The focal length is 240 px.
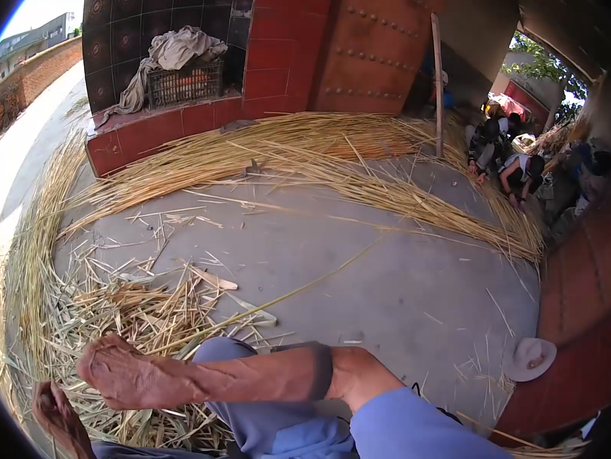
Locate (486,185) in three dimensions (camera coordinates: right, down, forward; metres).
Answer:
(1.467, -0.336, 1.464)

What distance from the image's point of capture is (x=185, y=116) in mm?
1013

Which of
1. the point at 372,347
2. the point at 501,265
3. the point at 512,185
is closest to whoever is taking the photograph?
the point at 372,347

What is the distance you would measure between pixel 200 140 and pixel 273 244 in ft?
2.379

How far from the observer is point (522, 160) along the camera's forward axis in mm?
1148

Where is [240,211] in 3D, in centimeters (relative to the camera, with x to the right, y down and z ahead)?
(-28.7, -7.8, 100.4)

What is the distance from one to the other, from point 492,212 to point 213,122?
1.908 m

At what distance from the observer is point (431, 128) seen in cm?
194.2

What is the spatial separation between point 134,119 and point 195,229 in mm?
690

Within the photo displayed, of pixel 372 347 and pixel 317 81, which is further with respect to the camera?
pixel 317 81

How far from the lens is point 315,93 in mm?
1396

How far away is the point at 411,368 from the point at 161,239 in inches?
43.38

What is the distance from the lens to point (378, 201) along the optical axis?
1.190 meters

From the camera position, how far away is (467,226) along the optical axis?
114.4 cm

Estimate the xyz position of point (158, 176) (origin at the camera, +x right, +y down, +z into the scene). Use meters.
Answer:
(-0.726, -0.254, 0.975)

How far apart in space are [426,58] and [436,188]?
118.3 centimetres

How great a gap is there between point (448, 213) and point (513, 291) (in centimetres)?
61.8

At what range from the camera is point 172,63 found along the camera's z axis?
2.456 ft

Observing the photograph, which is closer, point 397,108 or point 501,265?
point 501,265

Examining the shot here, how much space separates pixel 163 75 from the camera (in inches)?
31.74

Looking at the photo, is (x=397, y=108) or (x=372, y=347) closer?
(x=372, y=347)

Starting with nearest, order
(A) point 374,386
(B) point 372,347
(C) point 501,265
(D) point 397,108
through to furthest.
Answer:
(A) point 374,386, (B) point 372,347, (C) point 501,265, (D) point 397,108

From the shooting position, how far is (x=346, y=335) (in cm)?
77.0
